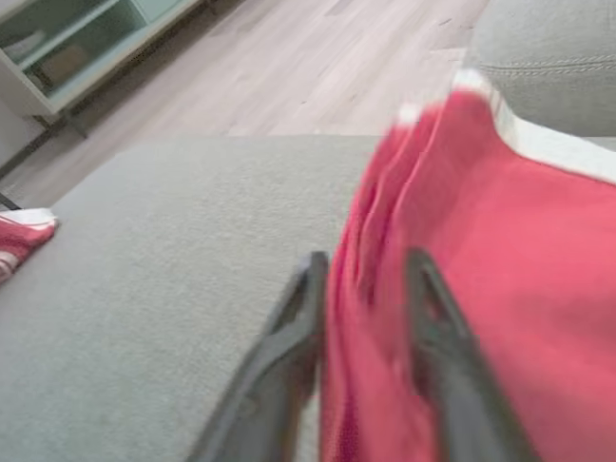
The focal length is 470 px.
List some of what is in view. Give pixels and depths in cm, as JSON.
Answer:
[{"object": "red cloth", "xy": [605, 305], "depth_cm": 15.8}]

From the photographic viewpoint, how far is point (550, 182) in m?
0.205

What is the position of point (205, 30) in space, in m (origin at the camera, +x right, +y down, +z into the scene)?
(-0.490, -0.971, 2.326)

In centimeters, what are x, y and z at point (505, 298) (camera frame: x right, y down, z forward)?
(7.4, 2.6, 17.0)

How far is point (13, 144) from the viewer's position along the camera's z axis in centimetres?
210.0

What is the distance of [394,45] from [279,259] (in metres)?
1.186

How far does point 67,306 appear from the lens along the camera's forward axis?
1.249 feet

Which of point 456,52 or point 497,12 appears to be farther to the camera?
point 456,52

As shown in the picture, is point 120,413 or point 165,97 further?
point 165,97

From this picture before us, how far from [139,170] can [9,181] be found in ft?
6.057

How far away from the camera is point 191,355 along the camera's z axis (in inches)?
10.79

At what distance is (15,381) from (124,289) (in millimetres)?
94

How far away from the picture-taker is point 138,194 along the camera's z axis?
1.532 feet

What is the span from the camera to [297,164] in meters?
0.374

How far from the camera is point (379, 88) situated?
46.55 inches

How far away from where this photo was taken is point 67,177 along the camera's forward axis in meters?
1.756

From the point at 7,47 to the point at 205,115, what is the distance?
3.003 feet

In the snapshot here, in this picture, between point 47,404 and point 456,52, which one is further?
point 456,52
